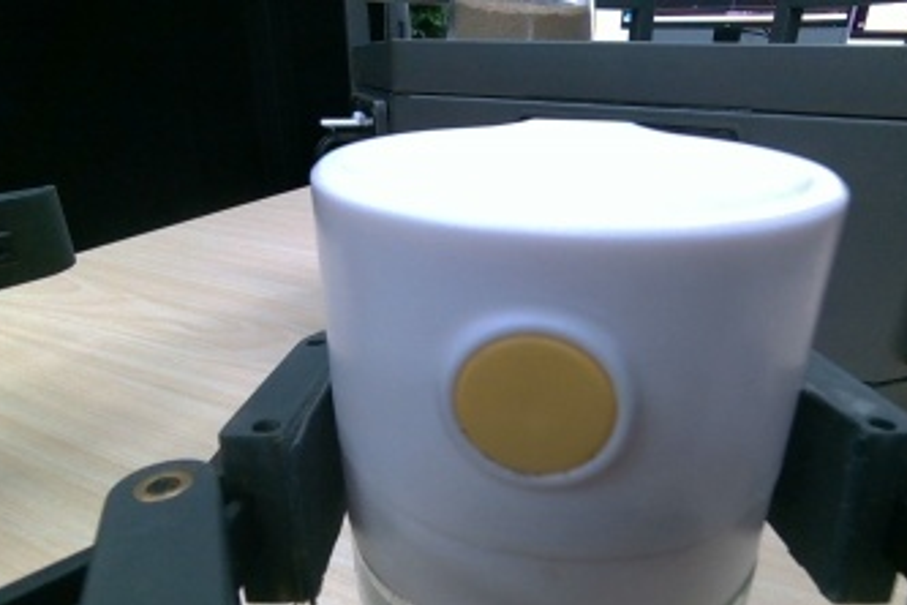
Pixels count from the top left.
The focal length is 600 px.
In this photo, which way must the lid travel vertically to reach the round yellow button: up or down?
down
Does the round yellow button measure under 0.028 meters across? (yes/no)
Yes
